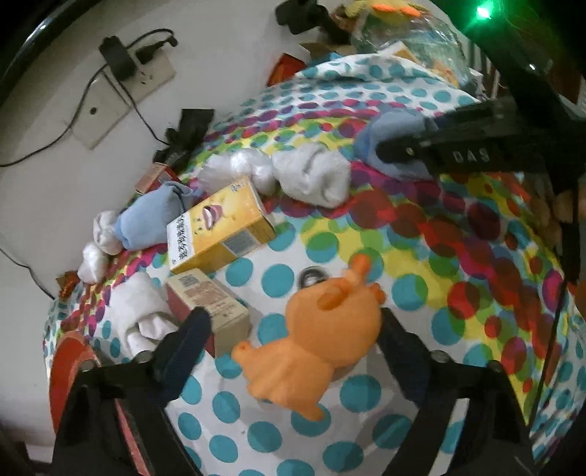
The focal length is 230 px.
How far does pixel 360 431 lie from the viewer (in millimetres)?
95

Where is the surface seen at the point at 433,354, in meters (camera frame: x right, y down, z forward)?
(0.051, 0.039, 0.064)

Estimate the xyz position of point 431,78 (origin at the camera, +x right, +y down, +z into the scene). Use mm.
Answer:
(198, -243, 205)

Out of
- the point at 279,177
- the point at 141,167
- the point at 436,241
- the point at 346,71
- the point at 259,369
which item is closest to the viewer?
the point at 259,369

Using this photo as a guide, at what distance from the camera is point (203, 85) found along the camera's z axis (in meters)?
0.268

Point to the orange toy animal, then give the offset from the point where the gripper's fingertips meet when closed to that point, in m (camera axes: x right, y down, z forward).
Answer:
[311,341], offset (0.008, 0.003, -0.043)

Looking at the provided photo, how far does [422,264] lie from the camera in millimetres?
130

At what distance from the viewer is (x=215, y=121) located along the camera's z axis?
317 mm

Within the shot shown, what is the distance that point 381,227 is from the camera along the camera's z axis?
0.150 metres

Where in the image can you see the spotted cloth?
[421, 256]

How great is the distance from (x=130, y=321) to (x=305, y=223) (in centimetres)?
14.9

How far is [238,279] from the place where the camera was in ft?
0.546

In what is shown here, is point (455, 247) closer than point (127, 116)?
Yes

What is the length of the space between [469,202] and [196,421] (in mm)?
269

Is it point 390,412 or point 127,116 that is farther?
point 127,116

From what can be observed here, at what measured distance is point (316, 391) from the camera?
0.277ft

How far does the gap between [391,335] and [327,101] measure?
287mm

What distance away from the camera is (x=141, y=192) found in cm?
20.3

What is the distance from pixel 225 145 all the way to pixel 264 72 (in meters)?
0.189
